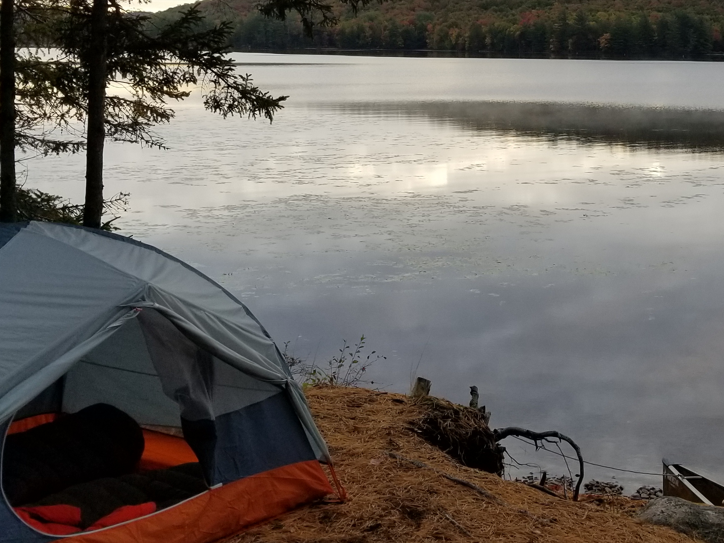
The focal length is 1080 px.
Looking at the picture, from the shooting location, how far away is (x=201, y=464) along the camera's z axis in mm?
6463

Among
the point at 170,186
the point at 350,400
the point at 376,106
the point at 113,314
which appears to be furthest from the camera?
the point at 376,106

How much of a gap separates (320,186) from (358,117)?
21608mm

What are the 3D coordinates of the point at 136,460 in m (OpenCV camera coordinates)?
(-1.27, 1.06, 6.74)

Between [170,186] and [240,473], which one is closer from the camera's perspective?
[240,473]

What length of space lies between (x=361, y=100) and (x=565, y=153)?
88.6 feet

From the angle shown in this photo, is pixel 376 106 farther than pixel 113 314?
Yes

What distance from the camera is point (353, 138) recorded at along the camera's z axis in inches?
1535

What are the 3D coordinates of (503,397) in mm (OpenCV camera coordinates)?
(1612, 1412, 12374)

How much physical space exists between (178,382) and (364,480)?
1525mm

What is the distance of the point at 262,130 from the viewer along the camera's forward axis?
42.8 meters

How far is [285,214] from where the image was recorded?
23.3 meters

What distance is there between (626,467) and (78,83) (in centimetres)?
679

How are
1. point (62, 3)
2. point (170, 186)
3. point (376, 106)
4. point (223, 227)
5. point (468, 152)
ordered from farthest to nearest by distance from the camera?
point (376, 106) > point (468, 152) > point (170, 186) > point (223, 227) > point (62, 3)

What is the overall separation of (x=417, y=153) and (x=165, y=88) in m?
23.0

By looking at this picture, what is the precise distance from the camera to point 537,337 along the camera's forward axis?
47.2ft

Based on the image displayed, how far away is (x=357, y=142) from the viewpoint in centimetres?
3760

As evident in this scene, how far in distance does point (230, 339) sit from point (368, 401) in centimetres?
364

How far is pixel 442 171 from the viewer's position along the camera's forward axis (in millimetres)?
30007

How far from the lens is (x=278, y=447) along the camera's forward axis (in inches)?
266

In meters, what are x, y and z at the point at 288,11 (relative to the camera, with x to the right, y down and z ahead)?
(-0.74, -2.63, 10.97)

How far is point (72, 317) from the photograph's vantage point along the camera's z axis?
5.89 meters

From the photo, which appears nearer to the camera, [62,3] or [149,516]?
[149,516]
